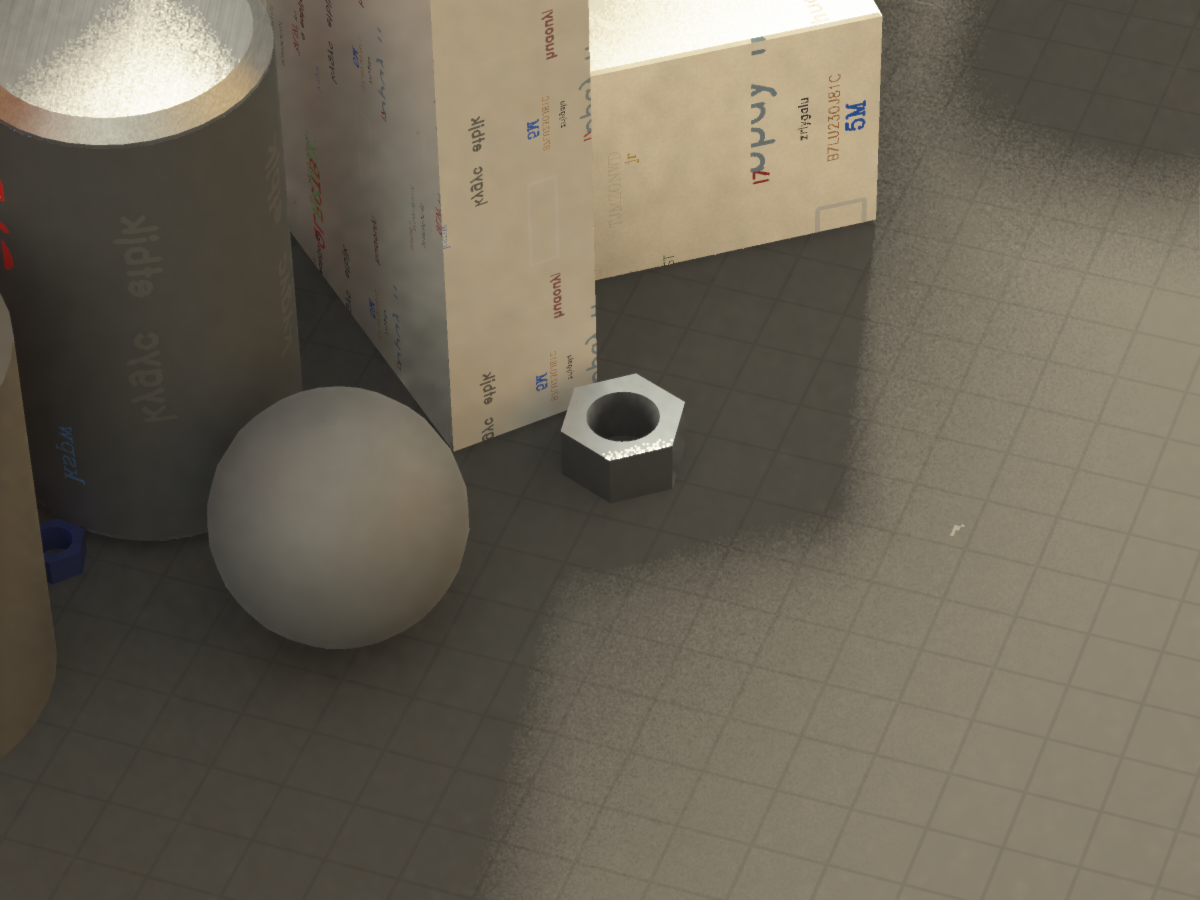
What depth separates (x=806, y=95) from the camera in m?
1.088

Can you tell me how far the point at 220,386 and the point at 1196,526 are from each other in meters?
0.220

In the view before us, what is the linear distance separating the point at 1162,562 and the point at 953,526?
1.87 inches

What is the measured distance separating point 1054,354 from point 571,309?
117 mm

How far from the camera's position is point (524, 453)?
1064 millimetres

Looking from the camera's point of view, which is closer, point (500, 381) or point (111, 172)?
point (111, 172)

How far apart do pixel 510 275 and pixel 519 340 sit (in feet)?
0.066

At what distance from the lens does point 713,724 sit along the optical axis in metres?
1.001

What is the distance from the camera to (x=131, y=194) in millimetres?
971

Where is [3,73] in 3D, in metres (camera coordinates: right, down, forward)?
(-0.125, -0.079, 0.973)

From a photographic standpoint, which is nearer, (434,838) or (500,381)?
(434,838)

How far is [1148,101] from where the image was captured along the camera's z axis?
1154 millimetres

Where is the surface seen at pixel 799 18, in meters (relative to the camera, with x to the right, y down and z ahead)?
(0.046, -0.100, 1.078)

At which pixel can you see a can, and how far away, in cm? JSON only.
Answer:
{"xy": [142, 249], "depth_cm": 98.2}

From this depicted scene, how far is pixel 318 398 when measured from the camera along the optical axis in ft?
3.273

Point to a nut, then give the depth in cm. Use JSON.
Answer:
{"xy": [66, 540], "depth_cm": 104.1}

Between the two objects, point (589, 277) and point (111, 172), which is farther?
point (589, 277)

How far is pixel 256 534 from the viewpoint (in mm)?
986

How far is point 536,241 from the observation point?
1035 millimetres
